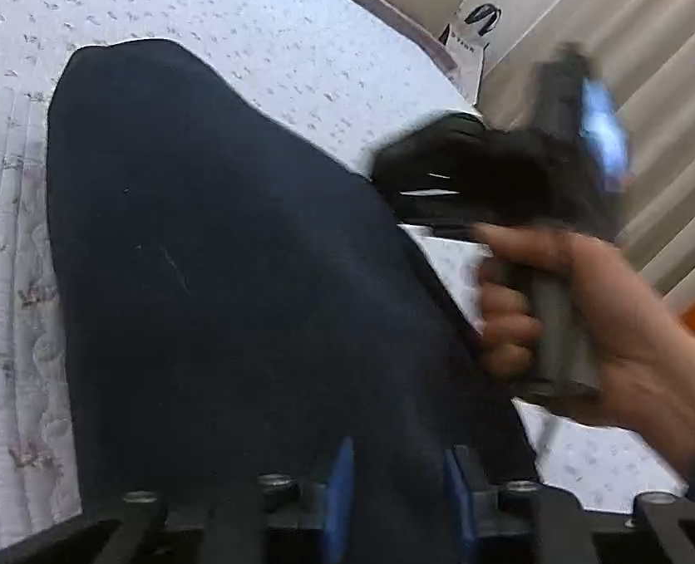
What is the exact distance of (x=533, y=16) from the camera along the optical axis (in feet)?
7.844

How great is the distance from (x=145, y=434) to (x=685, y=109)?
205.7 cm

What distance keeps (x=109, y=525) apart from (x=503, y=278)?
23.9 centimetres

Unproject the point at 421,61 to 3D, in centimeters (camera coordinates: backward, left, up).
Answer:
(-168.6, -20.3, 63.0)

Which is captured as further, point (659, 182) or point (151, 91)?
point (659, 182)

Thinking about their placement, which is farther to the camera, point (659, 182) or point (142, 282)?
point (659, 182)

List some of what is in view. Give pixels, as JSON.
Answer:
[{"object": "dark navy garment", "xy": [229, 250]}]

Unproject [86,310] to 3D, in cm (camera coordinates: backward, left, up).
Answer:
(-17.8, 8.0, -0.8)

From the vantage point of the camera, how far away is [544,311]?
277mm

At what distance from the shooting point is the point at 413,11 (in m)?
1.961

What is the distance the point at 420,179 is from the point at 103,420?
0.220 m

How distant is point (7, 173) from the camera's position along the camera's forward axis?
25.3cm

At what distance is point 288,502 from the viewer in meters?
0.099

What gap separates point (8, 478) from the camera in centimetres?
16.5

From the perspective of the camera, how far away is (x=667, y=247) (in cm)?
170.8

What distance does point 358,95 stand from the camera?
755 millimetres

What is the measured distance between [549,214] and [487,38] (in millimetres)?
2384

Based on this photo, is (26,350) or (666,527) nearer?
(666,527)
